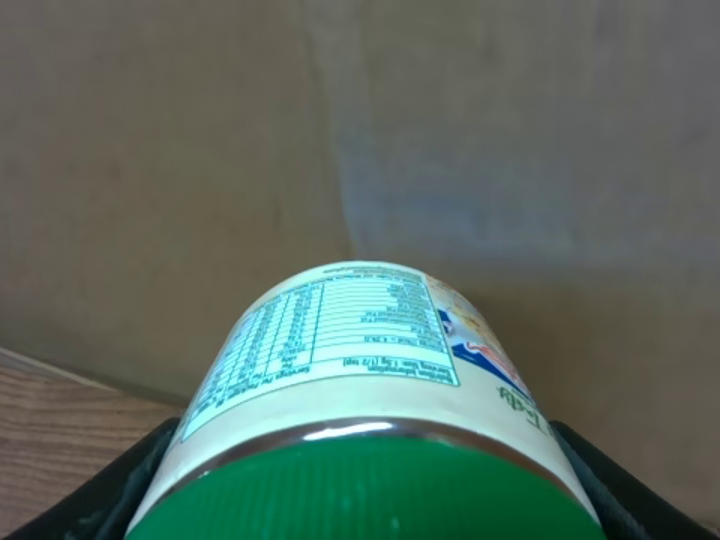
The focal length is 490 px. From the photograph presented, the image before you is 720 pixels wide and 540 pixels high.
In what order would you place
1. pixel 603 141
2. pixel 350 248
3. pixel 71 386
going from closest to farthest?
pixel 603 141 → pixel 350 248 → pixel 71 386

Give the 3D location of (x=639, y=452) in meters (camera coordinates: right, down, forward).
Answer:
(0.111, 0.072, 0.187)

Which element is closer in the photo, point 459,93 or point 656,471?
point 459,93

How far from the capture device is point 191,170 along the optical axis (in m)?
0.187

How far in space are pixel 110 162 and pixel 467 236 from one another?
0.149 meters

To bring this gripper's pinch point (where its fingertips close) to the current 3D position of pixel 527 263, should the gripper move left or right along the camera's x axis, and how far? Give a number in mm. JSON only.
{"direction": "right", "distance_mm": 51}

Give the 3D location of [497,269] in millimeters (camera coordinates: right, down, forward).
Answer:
(46, 0, 161)

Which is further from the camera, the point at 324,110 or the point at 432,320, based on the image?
the point at 324,110

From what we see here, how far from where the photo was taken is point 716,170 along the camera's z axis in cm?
11.8

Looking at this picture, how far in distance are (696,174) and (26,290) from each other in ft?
1.148

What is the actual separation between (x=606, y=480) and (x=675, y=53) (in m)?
0.096

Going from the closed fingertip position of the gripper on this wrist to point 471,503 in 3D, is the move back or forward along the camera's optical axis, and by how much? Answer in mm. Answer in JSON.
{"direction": "back", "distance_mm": 37}

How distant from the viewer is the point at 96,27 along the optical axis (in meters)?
0.163

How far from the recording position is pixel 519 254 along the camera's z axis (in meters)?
0.155

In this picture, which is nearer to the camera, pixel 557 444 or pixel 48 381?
pixel 557 444

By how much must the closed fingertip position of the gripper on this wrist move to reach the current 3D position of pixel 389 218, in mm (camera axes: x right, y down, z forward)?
(7, -52, 70)

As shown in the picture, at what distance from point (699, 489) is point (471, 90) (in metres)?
0.180

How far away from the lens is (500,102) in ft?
0.420

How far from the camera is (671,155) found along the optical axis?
4.72 inches

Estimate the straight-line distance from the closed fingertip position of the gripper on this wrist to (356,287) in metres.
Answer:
0.031

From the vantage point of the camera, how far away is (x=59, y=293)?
29.2 centimetres

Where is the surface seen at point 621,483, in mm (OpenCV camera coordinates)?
(37, 31, 68)

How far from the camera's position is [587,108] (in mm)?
121

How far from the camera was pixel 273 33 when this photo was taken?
0.461 ft

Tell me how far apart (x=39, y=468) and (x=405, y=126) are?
28.0 cm

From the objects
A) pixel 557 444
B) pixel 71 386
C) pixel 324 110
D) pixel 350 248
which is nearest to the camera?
pixel 557 444
